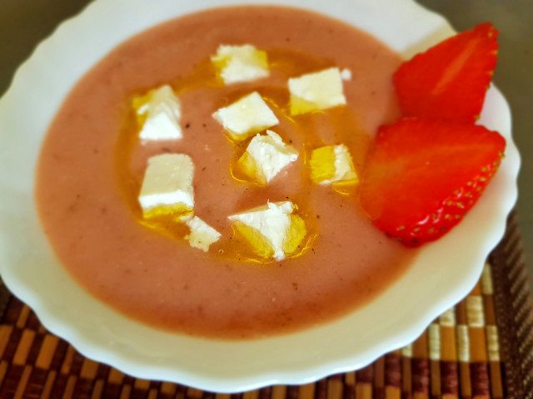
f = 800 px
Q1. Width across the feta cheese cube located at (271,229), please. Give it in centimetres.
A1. 2.0

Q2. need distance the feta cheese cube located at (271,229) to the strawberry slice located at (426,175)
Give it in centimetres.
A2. 4.4

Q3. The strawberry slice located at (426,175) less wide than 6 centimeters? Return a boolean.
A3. true

